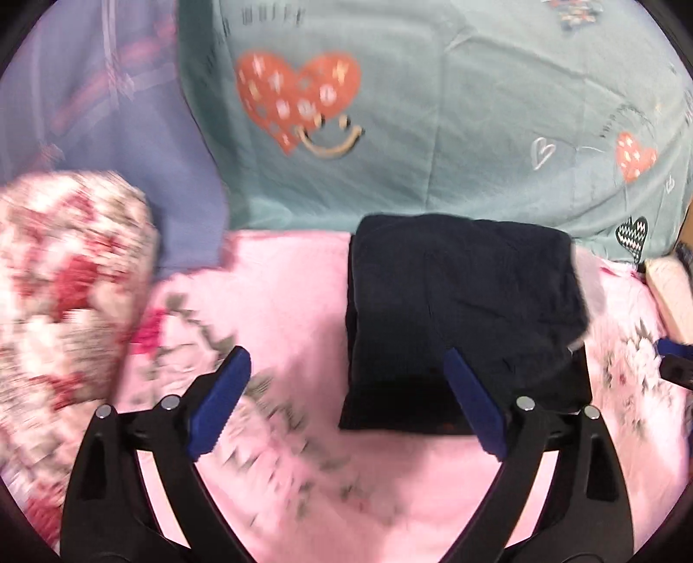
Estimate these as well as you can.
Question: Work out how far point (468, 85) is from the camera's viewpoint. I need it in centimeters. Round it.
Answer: roughly 22 cm

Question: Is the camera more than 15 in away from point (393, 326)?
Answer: nope

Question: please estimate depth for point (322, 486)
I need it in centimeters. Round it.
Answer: roughly 16 cm

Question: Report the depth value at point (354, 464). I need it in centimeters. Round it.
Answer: roughly 18 cm

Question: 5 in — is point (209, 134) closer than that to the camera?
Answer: nope

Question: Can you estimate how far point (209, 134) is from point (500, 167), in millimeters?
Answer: roughly 396 mm

